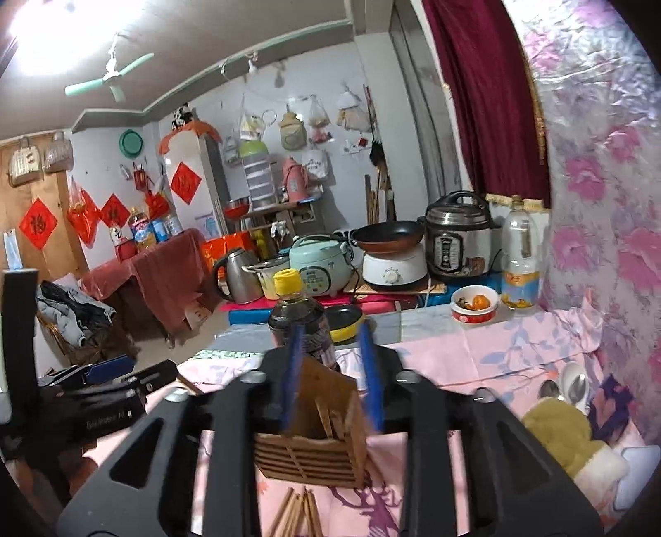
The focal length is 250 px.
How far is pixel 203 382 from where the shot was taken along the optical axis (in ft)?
1.666

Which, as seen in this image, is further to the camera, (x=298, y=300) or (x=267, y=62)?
(x=267, y=62)

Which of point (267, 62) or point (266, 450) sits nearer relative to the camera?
point (266, 450)

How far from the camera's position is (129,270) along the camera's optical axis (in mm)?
1250

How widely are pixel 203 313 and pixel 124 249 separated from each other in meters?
0.931

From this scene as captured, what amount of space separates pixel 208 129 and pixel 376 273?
233.3cm

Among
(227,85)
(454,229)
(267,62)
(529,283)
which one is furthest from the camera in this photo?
(227,85)

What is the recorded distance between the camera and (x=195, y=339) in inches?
67.38

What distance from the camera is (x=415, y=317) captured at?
65.1cm

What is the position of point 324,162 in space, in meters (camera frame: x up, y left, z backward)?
(0.918, 0.063, -2.163)

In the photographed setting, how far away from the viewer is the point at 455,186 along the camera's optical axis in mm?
1911

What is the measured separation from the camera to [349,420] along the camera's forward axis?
0.699 feet

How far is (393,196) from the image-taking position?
209.7 centimetres

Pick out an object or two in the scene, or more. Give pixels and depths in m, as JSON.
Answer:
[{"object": "holder", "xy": [314, 446], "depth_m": 0.215}]

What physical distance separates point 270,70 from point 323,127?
2.861 feet

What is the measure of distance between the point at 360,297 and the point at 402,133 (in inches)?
64.58

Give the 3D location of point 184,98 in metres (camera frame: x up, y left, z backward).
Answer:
(1.804, 1.597, -1.989)

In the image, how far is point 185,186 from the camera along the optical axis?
2.140 m
